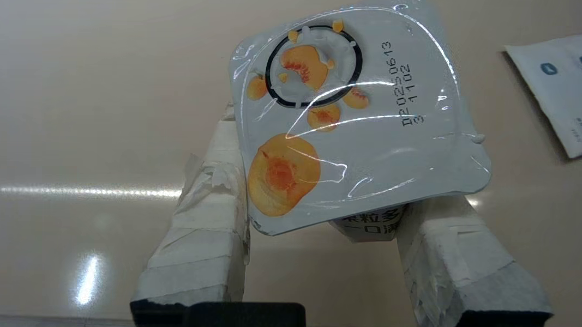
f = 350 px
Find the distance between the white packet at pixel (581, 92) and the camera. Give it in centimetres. It's 25.4cm away.
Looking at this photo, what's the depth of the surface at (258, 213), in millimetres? 93mm, roughly.
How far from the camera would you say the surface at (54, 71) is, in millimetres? That's 267mm.
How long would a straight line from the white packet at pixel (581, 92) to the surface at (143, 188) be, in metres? My estimate is 0.317m.
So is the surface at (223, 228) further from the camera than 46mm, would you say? yes
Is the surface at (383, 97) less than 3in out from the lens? no
